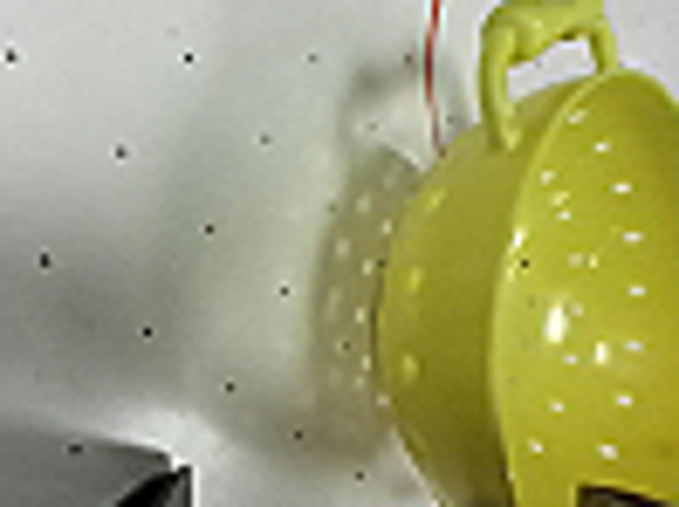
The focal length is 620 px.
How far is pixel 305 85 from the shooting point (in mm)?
152

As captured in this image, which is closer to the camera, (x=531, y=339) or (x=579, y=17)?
(x=579, y=17)

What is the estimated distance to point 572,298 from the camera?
204 millimetres

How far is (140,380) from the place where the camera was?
124 millimetres

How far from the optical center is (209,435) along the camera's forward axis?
13.6 cm

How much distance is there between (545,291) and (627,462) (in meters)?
0.053

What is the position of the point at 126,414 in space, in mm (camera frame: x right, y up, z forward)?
(-43, -32, 122)

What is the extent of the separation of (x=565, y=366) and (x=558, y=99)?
0.103 m

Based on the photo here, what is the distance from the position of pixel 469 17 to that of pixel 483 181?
0.100 meters

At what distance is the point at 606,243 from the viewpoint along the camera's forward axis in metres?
0.198

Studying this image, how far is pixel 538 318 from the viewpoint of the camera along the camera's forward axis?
206 millimetres

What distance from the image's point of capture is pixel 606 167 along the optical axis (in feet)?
0.610

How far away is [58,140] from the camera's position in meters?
0.110

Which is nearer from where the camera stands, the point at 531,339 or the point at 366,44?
the point at 366,44

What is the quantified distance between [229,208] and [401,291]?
42 mm

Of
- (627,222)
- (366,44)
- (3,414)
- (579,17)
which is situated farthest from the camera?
(627,222)

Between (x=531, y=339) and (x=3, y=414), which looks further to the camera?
(x=531, y=339)

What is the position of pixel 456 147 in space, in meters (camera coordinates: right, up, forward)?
(0.025, 0.023, 0.139)

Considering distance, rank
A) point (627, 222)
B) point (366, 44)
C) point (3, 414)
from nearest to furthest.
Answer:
point (3, 414) < point (366, 44) < point (627, 222)

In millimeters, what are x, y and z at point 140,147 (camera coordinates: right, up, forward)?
(-40, 21, 122)

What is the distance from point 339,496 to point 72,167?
10.8cm

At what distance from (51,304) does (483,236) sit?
0.262 feet

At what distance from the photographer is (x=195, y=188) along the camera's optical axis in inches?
5.16
